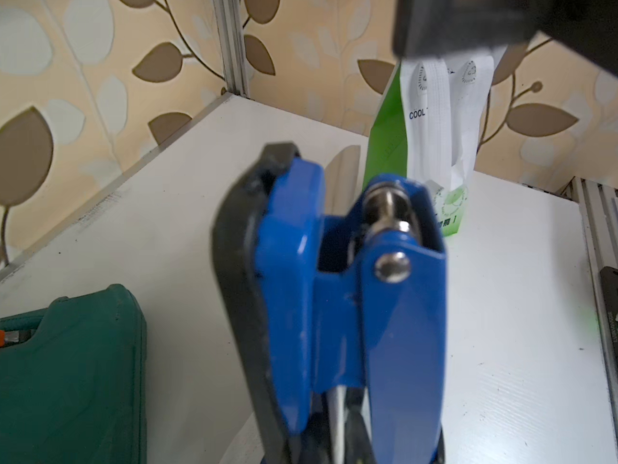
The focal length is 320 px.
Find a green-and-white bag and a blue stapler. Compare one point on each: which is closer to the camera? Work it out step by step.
Green-and-white bag: pixel (423, 142), depth ≈ 34.2 cm
Blue stapler: pixel (305, 253), depth ≈ 7.2 cm
Compare the depths: 7.2 < 34.2
Closer to the camera: blue stapler
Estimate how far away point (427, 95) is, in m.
0.32
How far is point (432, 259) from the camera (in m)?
0.08
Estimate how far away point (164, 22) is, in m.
0.52
